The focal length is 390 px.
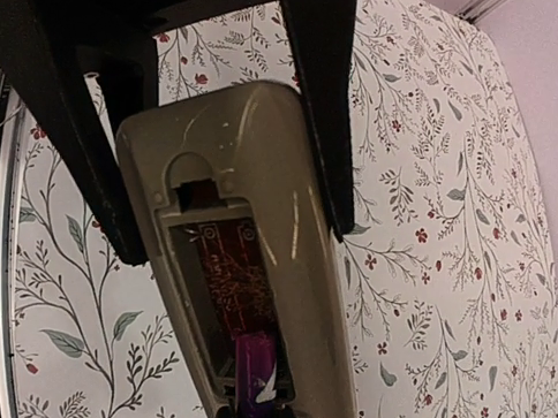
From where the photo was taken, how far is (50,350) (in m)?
0.229

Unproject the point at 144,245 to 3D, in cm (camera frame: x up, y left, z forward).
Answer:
(-0.9, 3.4, 9.5)

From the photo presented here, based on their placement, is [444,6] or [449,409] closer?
[449,409]

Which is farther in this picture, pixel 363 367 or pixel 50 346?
pixel 363 367

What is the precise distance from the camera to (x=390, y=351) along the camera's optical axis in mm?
346

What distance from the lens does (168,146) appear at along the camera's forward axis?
0.081m

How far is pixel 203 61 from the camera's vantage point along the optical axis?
346 millimetres

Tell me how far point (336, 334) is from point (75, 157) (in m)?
0.075

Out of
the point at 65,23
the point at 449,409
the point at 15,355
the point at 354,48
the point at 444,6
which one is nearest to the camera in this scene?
the point at 65,23

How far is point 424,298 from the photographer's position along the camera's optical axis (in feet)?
1.253

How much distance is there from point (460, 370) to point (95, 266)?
0.383 metres

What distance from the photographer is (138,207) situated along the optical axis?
0.298ft

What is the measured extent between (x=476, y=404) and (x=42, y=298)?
456mm

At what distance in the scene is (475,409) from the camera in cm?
37.8

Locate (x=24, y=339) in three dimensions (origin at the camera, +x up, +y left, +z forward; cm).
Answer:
(-9.1, 17.6, 22.3)

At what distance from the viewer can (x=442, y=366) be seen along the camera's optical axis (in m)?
0.370

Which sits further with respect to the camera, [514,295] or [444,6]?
[444,6]

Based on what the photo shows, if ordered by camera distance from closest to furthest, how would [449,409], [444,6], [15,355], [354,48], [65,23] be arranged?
[65,23] → [15,355] → [449,409] → [354,48] → [444,6]

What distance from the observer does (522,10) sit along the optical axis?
0.564 metres

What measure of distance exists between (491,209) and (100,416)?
19.62 inches

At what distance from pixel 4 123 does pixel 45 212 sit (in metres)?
0.091

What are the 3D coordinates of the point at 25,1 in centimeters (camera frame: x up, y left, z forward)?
(4.6, 5.4, 6.5)

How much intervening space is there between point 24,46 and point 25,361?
0.238 metres
